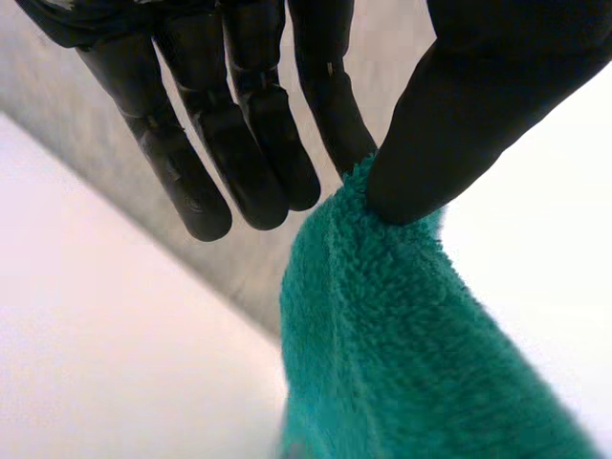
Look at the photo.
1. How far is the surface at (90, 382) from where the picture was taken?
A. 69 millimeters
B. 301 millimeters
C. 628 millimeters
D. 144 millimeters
B.
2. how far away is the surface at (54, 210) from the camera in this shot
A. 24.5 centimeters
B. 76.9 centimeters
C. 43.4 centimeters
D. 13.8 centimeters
C.
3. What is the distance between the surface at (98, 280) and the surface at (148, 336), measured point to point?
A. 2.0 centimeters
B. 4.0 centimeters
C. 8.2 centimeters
C.
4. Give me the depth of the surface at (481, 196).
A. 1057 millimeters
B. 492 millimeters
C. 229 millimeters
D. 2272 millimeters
B.
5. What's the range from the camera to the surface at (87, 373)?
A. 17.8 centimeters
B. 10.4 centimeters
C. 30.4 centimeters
C.
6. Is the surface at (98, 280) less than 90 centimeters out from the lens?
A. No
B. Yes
B.
